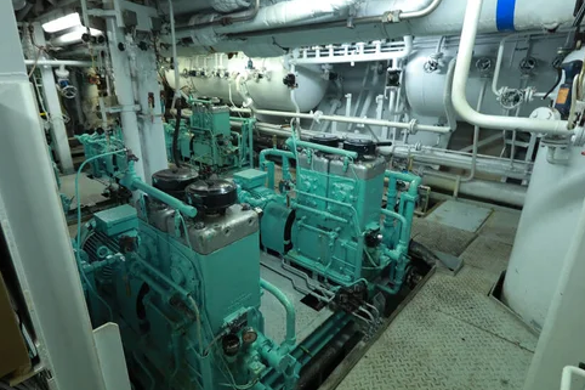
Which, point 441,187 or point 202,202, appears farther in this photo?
point 441,187

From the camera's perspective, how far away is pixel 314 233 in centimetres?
393

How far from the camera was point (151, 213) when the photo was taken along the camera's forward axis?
2.25 meters

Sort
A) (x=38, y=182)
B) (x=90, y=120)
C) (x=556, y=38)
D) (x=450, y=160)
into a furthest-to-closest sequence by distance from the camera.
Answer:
1. (x=90, y=120)
2. (x=450, y=160)
3. (x=556, y=38)
4. (x=38, y=182)

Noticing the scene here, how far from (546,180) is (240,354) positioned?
277 cm

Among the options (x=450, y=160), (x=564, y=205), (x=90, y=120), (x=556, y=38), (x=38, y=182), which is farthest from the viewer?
(x=90, y=120)

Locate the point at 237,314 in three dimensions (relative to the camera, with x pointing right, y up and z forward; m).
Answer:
(-0.38, -0.80, 2.14)

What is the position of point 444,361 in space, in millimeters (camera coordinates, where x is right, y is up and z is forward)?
(1206, -1334, 2682)

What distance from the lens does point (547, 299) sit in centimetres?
280

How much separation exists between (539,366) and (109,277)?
3.06m

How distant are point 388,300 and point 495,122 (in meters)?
2.91

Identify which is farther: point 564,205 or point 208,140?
point 208,140

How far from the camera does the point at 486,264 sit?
3.99m

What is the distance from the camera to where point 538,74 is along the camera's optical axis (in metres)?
4.86

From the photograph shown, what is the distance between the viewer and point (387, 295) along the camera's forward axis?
14.2 ft

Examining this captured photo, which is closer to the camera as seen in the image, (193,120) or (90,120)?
(193,120)

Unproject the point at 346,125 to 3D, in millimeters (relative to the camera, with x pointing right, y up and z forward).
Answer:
(1193, 1571, 7383)

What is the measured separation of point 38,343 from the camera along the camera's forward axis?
798 millimetres

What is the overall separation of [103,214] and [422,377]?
3.01 metres

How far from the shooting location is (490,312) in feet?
10.5

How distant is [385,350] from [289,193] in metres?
2.08

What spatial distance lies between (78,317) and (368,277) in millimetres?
3487

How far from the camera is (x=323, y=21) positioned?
3431 mm
